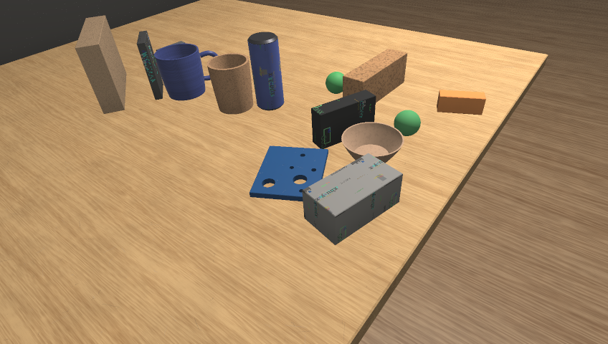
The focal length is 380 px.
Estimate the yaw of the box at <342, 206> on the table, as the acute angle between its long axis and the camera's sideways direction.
approximately 38°
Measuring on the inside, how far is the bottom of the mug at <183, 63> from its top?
approximately 9 cm
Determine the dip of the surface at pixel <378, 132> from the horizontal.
approximately 60°
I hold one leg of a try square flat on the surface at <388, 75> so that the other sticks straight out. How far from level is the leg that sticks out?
approximately 0°
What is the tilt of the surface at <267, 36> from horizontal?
approximately 2°
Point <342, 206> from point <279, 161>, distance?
approximately 17 cm
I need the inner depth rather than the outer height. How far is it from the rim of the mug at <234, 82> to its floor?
approximately 9 cm
